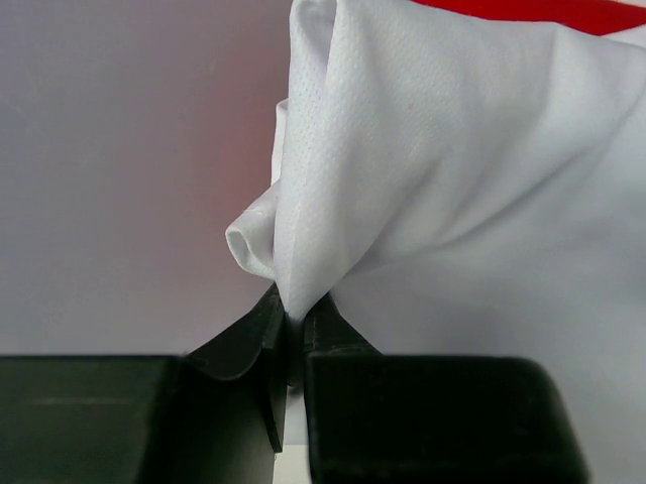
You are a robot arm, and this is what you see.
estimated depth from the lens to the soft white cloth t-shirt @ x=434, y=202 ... 6.3 inches
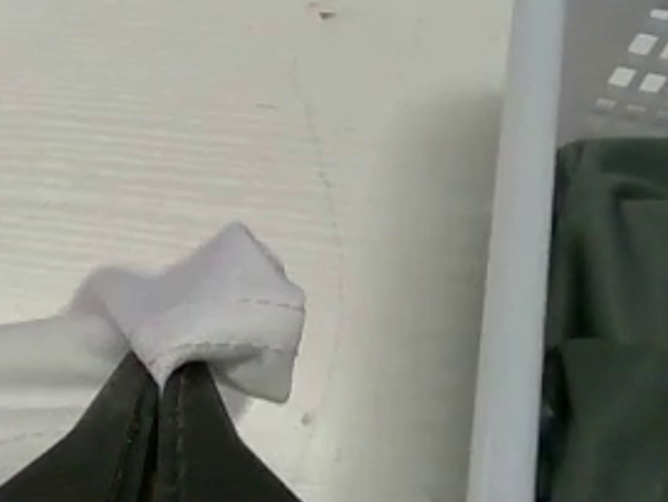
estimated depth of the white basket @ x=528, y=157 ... 9.5 inches
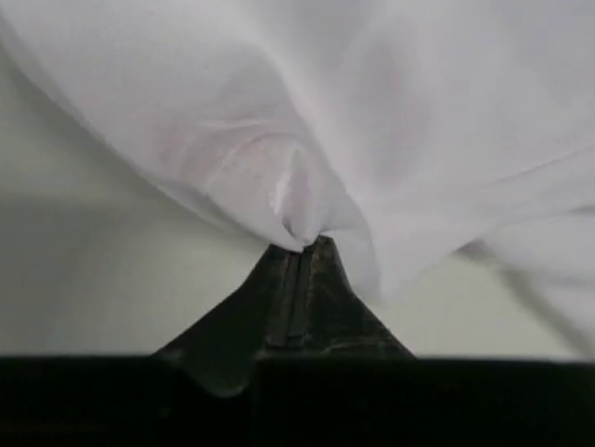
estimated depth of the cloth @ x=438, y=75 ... 10.0 inches
